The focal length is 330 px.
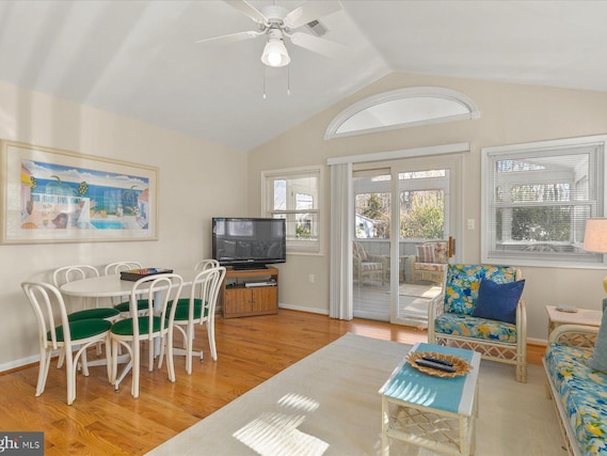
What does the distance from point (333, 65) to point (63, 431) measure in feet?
13.4

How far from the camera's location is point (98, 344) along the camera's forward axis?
11.1 ft

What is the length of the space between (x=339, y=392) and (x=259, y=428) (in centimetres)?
72

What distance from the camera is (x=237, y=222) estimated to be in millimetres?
4936

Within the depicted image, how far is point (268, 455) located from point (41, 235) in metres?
2.95

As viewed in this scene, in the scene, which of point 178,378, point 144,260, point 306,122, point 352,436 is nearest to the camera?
point 352,436

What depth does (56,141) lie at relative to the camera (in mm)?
3333

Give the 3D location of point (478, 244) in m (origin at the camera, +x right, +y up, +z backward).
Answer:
(2.08, -0.19, -3.85)

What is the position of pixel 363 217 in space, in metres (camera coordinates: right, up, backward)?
(0.87, 0.15, -4.74)

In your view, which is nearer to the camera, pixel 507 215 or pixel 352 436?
pixel 352 436

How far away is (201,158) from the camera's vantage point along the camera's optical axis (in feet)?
16.0

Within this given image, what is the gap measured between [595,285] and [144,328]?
4.29m

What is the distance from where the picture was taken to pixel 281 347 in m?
3.55

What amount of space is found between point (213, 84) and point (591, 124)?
4.03 m

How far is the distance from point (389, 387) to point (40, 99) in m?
3.92

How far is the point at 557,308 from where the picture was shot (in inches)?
114

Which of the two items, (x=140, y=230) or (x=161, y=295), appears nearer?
(x=161, y=295)

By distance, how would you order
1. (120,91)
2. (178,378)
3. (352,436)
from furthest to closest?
(120,91) → (178,378) → (352,436)

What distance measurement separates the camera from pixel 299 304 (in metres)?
5.17

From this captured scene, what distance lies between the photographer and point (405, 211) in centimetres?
435

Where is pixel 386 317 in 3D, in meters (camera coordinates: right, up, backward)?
(1.16, -1.25, -4.54)

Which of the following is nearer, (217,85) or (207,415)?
(207,415)

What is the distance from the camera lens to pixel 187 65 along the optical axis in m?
3.39
